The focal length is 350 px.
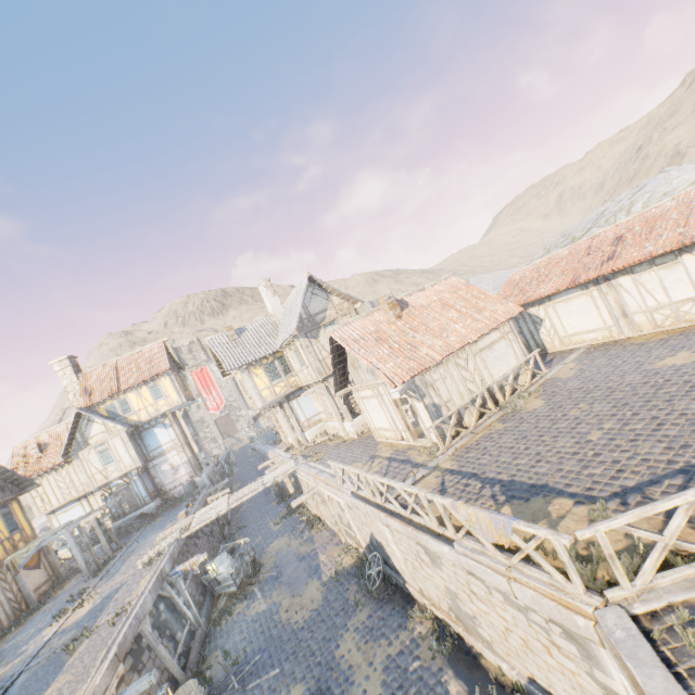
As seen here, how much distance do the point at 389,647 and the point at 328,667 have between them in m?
2.01

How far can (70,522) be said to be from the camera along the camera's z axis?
19.9 metres

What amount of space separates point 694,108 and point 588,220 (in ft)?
275

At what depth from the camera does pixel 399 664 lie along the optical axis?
9398mm

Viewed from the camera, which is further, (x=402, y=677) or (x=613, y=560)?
(x=402, y=677)

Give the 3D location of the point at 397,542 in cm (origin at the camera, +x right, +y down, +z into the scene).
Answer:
(156, 602, 1073)

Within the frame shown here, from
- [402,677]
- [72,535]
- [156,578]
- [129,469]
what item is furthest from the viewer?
[129,469]

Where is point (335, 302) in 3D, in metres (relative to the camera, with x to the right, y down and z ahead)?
(-0.78, -2.82, 21.73)

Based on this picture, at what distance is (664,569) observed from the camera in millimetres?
5098

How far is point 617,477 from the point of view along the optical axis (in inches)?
288

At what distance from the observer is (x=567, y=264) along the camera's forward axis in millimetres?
16734

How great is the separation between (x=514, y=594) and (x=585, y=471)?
3425mm

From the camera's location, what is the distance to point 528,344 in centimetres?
1900

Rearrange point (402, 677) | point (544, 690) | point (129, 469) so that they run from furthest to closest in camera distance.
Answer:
point (129, 469), point (402, 677), point (544, 690)

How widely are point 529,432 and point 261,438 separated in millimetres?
34709

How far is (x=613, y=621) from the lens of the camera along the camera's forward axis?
4633 millimetres

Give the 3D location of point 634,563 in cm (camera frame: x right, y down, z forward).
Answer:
(438, 329, 530)

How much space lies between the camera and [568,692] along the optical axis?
6262 millimetres

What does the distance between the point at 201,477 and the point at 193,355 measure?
142ft

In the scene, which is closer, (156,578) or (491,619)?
(491,619)

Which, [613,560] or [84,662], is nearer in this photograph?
[613,560]

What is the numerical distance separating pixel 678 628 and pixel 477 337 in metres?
10.8

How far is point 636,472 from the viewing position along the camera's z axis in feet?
23.5
